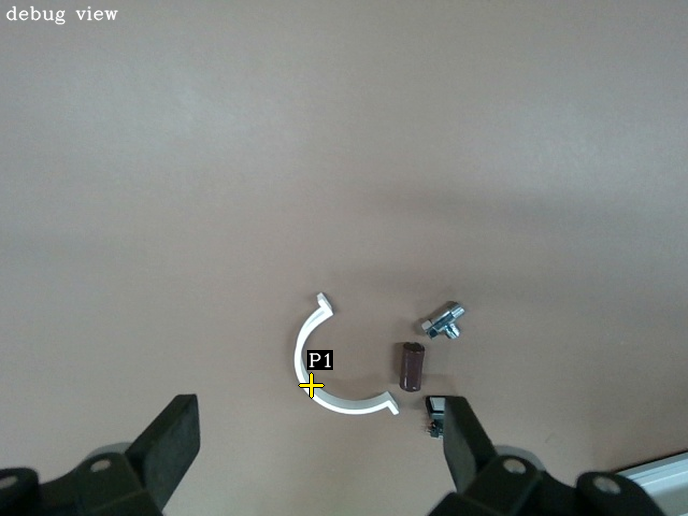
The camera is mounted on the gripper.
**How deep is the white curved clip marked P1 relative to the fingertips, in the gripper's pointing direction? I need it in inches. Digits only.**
15.7

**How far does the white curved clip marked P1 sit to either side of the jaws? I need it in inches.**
1.6 to the left

